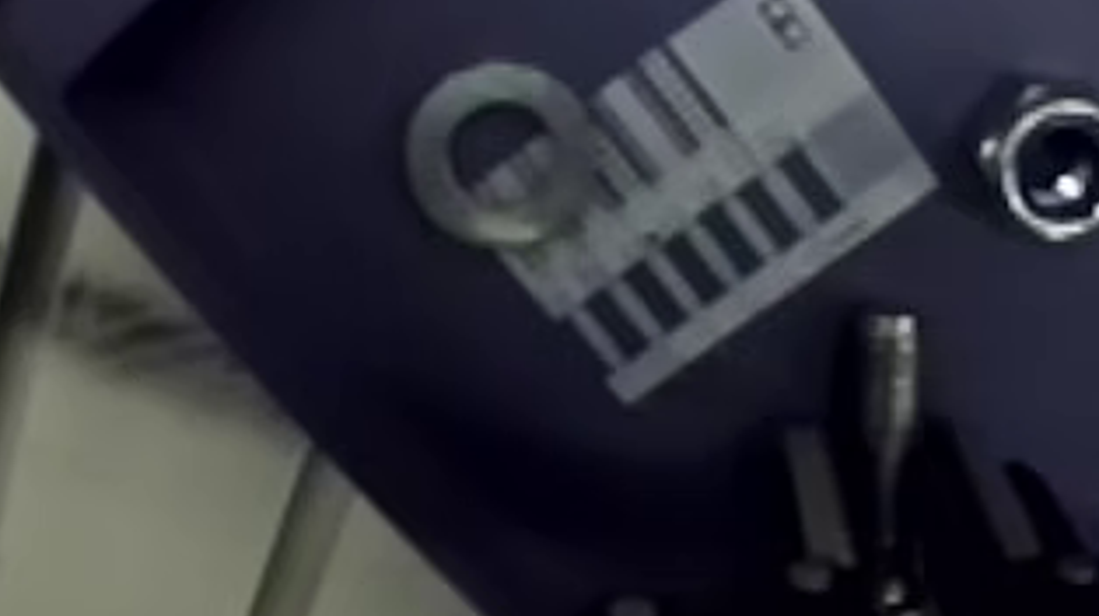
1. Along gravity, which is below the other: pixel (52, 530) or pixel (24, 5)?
Pixel (52, 530)
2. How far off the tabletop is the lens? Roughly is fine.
17 centimetres
